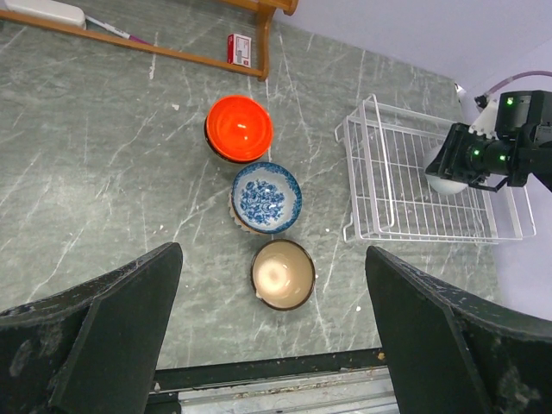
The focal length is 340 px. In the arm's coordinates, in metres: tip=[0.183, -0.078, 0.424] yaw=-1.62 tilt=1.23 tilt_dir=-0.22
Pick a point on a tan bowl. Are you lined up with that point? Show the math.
Tan bowl: at (282, 266)
Going straight down, the gripper lands at: (165, 300)
Offset right in the image ≈ 0.187 m
Offset up in the image ≈ 0.060 m
Image right, in the arm's axes = (cos(yaw), sin(yaw)) = (cos(-1.62), sin(-1.62)) = (-0.049, -0.999)
Image up, in the arm's axes = (-sin(yaw), cos(yaw)) = (0.999, -0.049)
Move = offset right * image right + offset up * image up = 0.187 * (-0.049, -0.999) + 0.060 * (0.999, -0.049) = (0.051, -0.190) m
Target = tip + move = (0.183, -0.078) + (0.051, -0.190) = (0.234, -0.268) m
Distance to move = sqrt(0.051^2 + (-0.190)^2) = 0.197 m
Lined up (within 0.02 m)? 0.197 >= 0.02, so no
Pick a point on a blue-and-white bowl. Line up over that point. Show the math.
Blue-and-white bowl: at (265, 194)
Going straight down, the gripper lands at: (165, 300)
Offset right in the image ≈ 0.146 m
Offset up in the image ≈ 0.181 m
Image right, in the arm's axes = (cos(yaw), sin(yaw)) = (cos(-1.62), sin(-1.62)) = (-0.049, -0.999)
Image up, in the arm's axes = (-sin(yaw), cos(yaw)) = (0.999, -0.049)
Move = offset right * image right + offset up * image up = 0.146 * (-0.049, -0.999) + 0.181 * (0.999, -0.049) = (0.174, -0.155) m
Target = tip + move = (0.183, -0.078) + (0.174, -0.155) = (0.357, -0.233) m
Distance to move = sqrt(0.174^2 + (-0.155)^2) = 0.233 m
Lined up before moving (within 0.02 m)? 0.233 >= 0.02, so no
